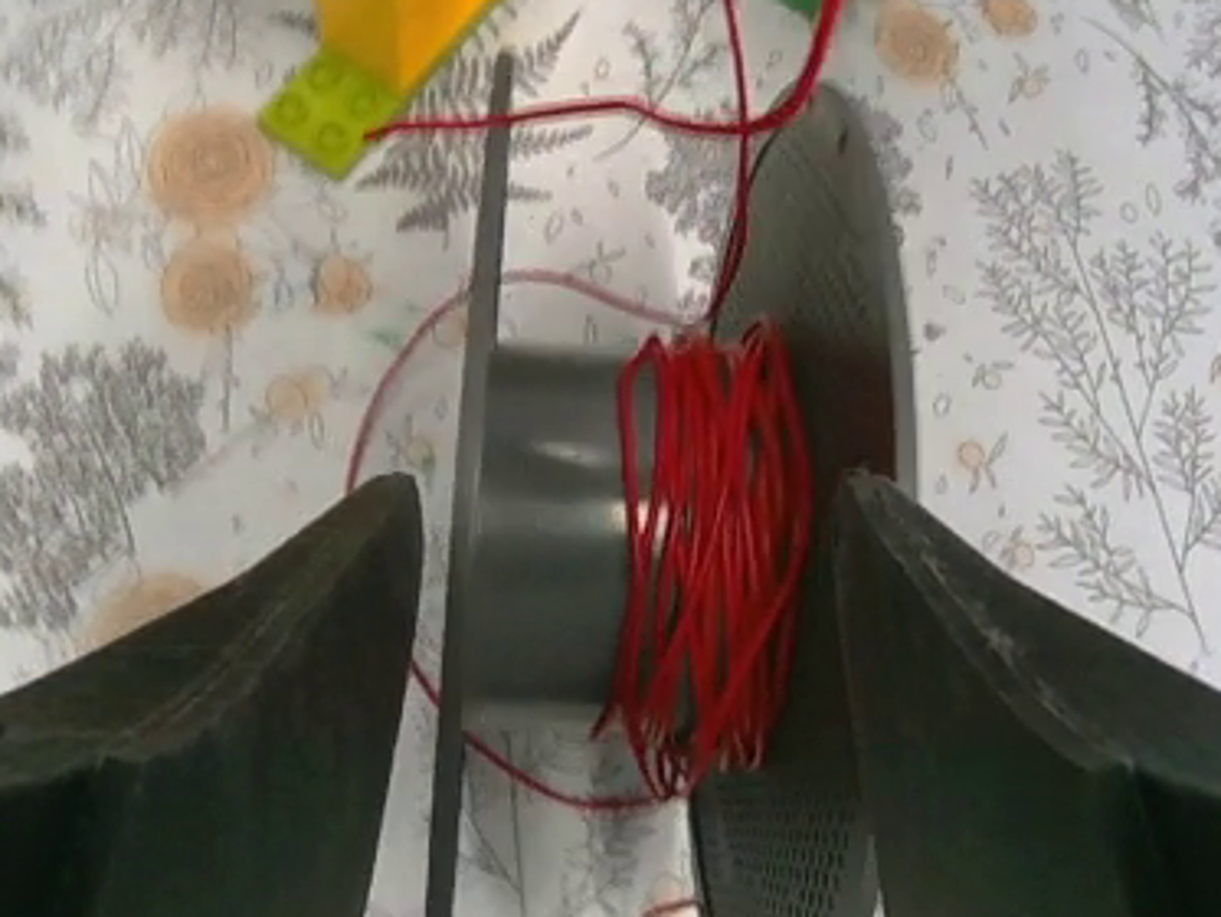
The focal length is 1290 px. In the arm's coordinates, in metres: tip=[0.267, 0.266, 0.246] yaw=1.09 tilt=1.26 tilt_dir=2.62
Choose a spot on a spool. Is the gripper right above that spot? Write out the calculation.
Spool: pixel (541, 568)
Where the gripper would land: (568, 637)
Gap right in the picture ≈ -0.006 m
Gap up in the picture ≈ 0.012 m
Picture right, in the arm's axes = (cos(yaw), sin(yaw)) = (cos(1.09), sin(1.09)) = (0.462, 0.887)
Picture up, in the arm's axes = (-sin(yaw), cos(yaw)) = (-0.887, 0.462)
Move = gap right × picture right + gap up × picture up = -0.006 × (0.462, 0.887) + 0.012 × (-0.887, 0.462) = (-0.013, 0.000) m
New position = tip + move = (0.267, 0.266) + (-0.013, 0.000) = (0.254, 0.266) m
Length of the move = √((-0.013)² + 0.000²) = 0.013 m
Lined up (within 0.02 m)? 0.013 < 0.02, so yes
